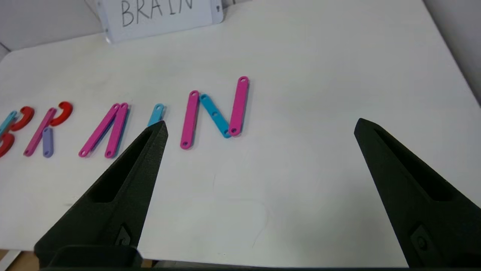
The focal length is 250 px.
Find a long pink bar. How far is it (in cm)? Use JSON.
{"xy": [109, 117], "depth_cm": 49.7}
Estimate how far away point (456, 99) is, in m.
0.34
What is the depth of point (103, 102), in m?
0.55
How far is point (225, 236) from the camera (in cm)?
32.5
